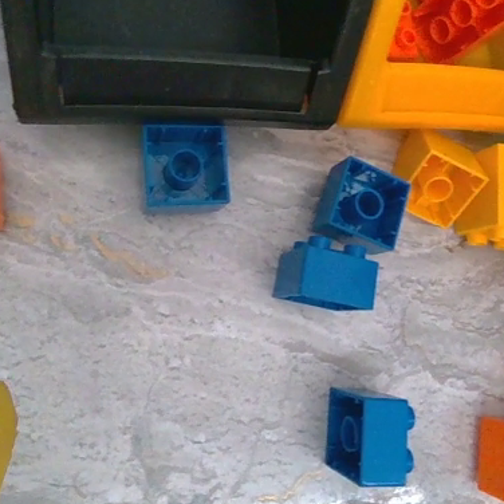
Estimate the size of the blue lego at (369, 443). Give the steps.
Actual size ≈ 3.3 cm
Edge pixels: (367, 486), (373, 394)
Apparent size = sqrt((373 - 367)^2 + (486 - 394)^2) = 92 px
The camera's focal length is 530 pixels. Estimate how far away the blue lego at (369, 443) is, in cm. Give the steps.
Depth = focal length * actual size / apparent size = 530 * 3.3 / 92 = 19.0 cm
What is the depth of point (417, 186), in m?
0.244
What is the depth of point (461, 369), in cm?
24.7
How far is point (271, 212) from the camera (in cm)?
23.2
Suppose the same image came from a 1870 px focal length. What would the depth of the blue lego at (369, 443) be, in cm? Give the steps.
Depth = focal length * actual size / apparent size = 1870 * 3.3 / 92 = 67.1 cm
